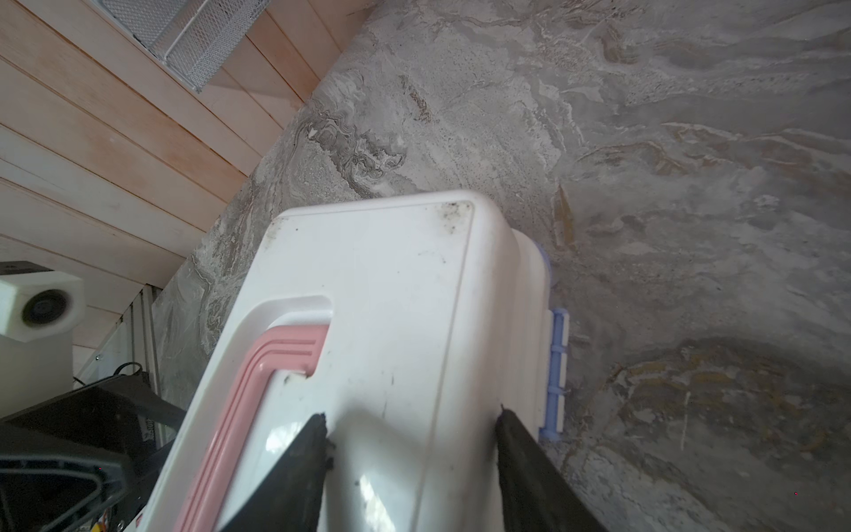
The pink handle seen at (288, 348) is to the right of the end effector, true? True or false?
False
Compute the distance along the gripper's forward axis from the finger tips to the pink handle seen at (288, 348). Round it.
Ignoring sideways offset, the pink handle seen at (288, 348) is ahead of the fingertips along the gripper's pointing direction by 4 cm.
